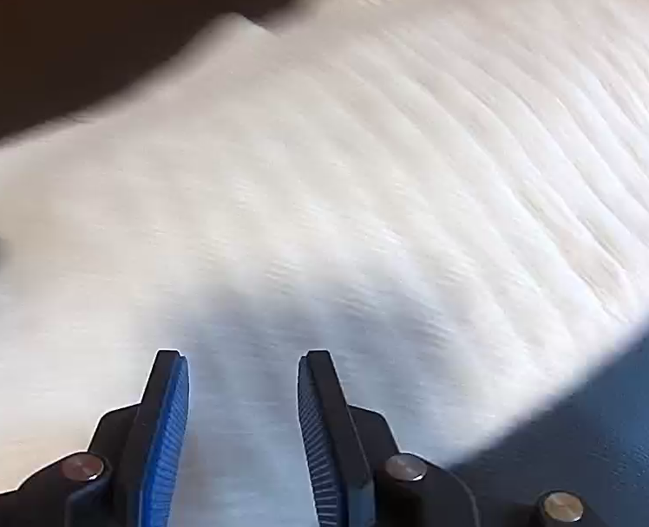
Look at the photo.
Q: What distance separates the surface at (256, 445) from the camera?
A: I'd estimate 0.152 meters.
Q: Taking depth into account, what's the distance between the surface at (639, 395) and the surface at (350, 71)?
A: I get 0.179 meters.
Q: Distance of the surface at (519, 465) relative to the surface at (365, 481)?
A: About 0.091 meters apart.
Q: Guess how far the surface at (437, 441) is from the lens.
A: It's 0.148 meters away.
